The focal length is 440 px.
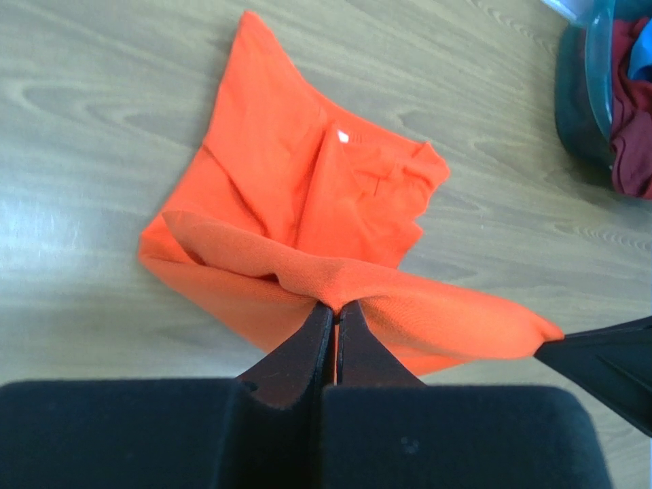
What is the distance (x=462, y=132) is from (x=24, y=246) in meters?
0.411

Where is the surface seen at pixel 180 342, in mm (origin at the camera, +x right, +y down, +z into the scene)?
(-104, 71, 325)

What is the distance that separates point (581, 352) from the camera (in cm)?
25.8

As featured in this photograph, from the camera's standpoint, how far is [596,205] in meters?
0.613

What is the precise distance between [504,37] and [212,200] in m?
0.423

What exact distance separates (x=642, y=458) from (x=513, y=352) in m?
0.594

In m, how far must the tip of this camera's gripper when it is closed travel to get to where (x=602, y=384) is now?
0.204

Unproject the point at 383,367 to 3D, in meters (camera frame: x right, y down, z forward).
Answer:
(0.011, 0.024, 0.083)

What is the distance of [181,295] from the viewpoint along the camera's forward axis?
327 millimetres

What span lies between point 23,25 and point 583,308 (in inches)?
25.95

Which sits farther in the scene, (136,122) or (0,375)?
(136,122)

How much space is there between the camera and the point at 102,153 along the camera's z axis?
0.307m

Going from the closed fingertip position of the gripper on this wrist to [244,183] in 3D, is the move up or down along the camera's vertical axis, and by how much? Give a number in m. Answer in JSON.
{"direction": "up", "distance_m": 0.067}

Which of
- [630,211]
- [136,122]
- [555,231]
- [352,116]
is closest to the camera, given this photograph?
[136,122]

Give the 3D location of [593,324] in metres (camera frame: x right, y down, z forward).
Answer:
(0.380, 0.114, 0.595)

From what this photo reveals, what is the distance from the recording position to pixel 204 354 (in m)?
0.333

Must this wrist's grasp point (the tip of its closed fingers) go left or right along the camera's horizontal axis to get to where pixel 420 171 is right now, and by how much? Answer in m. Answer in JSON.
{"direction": "right", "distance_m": 0.087}

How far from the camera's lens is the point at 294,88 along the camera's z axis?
36.6cm

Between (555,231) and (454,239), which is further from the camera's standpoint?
(555,231)

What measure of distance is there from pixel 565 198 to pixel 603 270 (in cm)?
13.6

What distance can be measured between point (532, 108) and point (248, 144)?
394 mm

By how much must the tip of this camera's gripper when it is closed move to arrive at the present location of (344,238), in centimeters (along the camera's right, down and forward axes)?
(1.2, -2.6, 23.4)

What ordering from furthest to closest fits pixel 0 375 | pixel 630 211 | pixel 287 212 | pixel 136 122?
pixel 630 211, pixel 287 212, pixel 136 122, pixel 0 375

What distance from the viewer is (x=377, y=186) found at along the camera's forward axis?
1.340 feet

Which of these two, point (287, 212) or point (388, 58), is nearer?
point (287, 212)

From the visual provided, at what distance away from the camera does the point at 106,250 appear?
305 millimetres

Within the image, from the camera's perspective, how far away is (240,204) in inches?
13.65
